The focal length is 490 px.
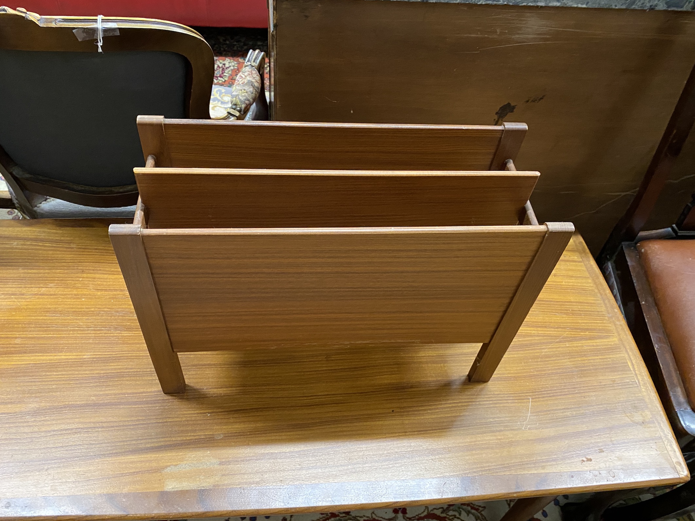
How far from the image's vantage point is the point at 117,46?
731 millimetres

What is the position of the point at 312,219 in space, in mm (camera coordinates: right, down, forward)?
(-44, -51, 605)

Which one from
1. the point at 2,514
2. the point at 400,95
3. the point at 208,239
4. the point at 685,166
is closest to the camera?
the point at 208,239

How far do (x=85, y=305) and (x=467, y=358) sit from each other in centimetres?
63

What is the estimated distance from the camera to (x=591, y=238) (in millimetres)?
1370

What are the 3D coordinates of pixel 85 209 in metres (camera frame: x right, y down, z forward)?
(-0.61, -0.12, 1.14)

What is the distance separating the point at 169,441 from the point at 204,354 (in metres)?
0.14

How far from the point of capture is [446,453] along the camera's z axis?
0.68 meters

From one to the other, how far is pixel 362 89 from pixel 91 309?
604 mm

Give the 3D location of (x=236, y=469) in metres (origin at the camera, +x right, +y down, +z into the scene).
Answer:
(-0.15, 0.28, 0.65)

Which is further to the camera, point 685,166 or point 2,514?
point 685,166

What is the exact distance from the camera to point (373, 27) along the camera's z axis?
804mm

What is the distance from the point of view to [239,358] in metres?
0.76

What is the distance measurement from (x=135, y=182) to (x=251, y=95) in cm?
35

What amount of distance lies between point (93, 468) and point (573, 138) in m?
1.06

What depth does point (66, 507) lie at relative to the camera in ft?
1.98

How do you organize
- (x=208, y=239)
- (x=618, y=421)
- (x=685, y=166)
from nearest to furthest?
(x=208, y=239)
(x=618, y=421)
(x=685, y=166)

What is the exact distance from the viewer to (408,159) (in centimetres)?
68

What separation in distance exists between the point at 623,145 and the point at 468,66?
446 millimetres

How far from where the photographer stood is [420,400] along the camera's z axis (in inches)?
29.0

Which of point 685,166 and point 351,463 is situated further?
point 685,166

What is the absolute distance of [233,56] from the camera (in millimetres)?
2384

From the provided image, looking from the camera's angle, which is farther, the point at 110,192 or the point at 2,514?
the point at 110,192
